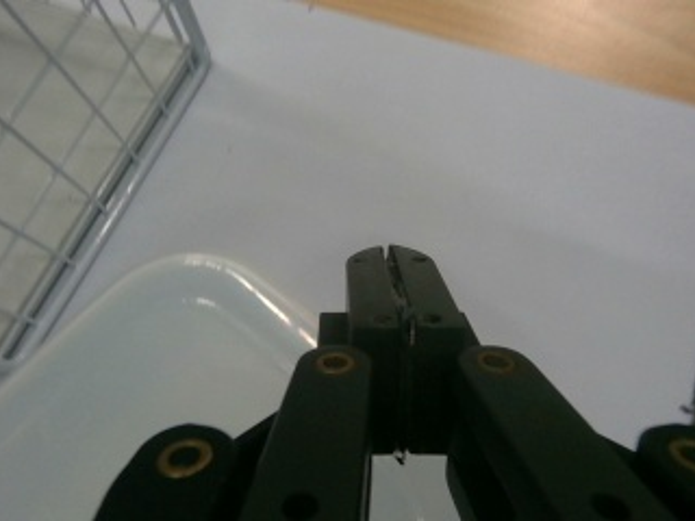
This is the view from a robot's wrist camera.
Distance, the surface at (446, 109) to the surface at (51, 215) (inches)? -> Looks like 7 inches.
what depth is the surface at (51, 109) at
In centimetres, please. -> Depth: 20 centimetres.
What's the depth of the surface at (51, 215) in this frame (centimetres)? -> Around 18 centimetres.
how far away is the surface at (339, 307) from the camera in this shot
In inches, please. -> The camera is 7 inches from the surface at (339, 307).
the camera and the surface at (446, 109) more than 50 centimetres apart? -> No
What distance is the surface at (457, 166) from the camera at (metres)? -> Roughly 0.19 metres from the viewpoint.
